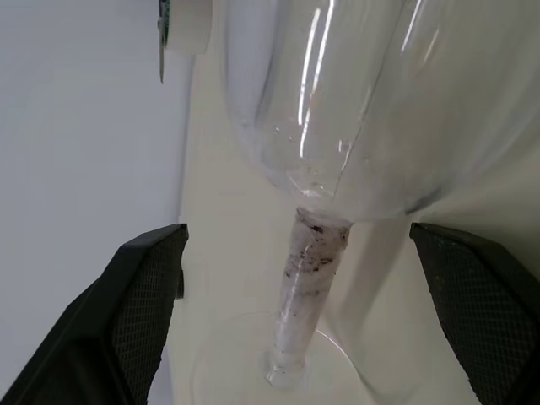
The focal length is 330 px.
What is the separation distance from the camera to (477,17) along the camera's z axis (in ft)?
0.265

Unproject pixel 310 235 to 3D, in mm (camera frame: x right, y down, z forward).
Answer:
(12, 9, 95)

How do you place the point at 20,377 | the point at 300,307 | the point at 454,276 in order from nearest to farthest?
1. the point at 20,377
2. the point at 454,276
3. the point at 300,307

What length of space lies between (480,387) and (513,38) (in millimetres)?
83

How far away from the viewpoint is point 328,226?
0.302 ft

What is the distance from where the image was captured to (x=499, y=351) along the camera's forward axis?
0.065 metres

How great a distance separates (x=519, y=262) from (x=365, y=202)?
3.6cm

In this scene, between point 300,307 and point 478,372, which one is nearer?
point 478,372

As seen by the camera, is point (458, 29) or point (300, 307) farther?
point (300, 307)

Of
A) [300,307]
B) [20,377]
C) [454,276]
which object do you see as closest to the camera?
[20,377]

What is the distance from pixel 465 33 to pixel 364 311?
0.339 feet

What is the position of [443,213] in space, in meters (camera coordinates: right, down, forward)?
(0.049, 0.003, 0.092)

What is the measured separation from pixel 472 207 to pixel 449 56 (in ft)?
0.129

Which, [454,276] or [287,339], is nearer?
[454,276]

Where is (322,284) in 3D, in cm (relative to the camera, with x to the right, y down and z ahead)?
(1.8, 2.6, 10.6)

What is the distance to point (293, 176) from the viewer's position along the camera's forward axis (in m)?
0.087

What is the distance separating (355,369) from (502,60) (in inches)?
4.97

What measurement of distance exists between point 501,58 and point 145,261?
0.098 metres

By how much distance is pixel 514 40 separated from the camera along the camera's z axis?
8.3 cm

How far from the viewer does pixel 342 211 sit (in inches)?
3.60

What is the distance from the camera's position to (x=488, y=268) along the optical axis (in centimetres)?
6.8

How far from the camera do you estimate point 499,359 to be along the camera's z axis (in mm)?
65

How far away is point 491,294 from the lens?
67 millimetres
